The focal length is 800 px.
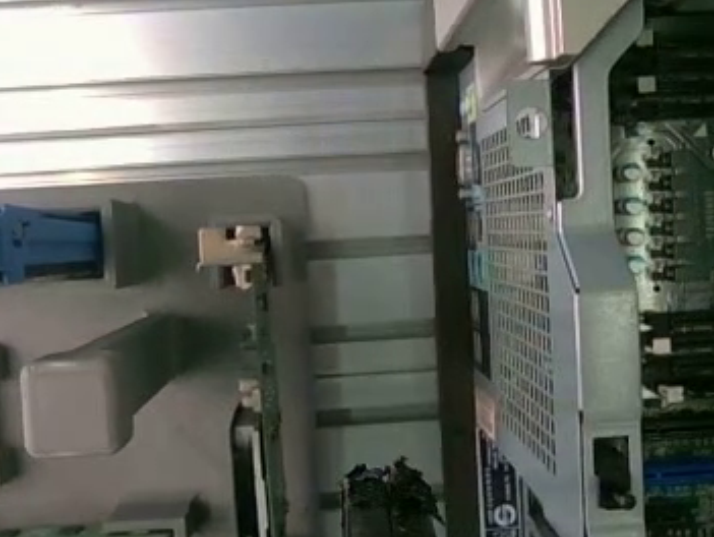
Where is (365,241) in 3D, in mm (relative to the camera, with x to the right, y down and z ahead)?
(4, -13, 378)

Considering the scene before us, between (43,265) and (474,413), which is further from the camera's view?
(474,413)

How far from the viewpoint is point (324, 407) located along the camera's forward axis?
0.382 meters

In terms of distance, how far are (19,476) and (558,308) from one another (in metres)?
0.270

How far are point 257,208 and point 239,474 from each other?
12.7cm

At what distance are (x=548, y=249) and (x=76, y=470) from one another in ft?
0.821

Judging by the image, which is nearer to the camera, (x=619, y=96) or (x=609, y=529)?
(x=609, y=529)

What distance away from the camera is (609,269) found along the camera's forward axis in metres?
0.216

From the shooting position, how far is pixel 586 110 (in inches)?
8.85

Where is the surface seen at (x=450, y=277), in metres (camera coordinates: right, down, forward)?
(0.042, 0.004, 0.361)

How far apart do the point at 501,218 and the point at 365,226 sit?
0.096 meters

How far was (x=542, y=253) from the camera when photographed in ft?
0.794

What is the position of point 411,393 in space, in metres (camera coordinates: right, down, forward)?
(0.026, 0.059, 0.382)

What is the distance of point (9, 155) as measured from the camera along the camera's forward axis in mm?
371

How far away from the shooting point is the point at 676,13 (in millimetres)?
357

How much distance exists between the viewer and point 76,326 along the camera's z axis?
1.201ft

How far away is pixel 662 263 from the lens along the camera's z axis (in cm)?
36.3

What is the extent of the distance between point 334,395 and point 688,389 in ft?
0.527

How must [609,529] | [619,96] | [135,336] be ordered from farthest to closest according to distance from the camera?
[619,96] → [135,336] → [609,529]

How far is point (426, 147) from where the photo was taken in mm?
376

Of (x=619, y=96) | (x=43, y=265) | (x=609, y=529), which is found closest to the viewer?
(x=609, y=529)

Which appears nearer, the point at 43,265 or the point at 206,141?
the point at 43,265

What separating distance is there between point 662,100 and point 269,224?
0.603ft
